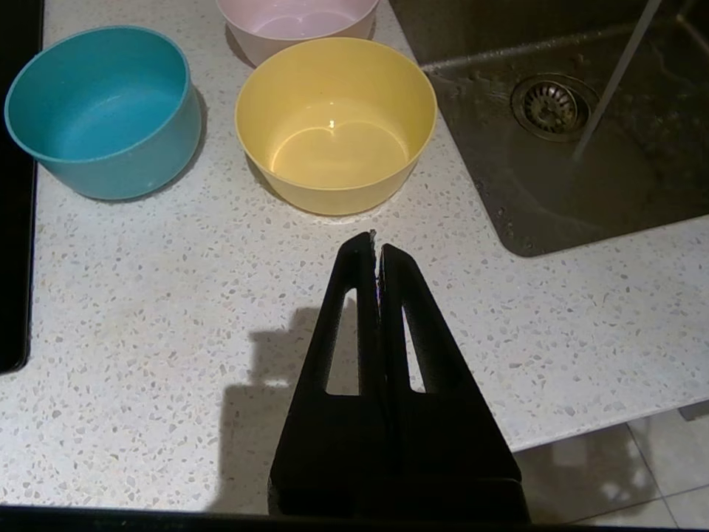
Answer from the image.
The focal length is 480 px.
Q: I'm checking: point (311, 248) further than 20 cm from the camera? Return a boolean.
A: true
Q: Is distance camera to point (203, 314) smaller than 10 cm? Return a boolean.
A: false
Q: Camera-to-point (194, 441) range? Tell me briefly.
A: Roughly 23.3 cm from the viewpoint.
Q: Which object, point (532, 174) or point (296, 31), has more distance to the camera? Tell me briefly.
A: Farther: point (532, 174)
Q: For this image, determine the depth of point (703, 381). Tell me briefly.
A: 25.7 cm, roughly.
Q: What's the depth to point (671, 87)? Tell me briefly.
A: 64.3 cm, roughly.
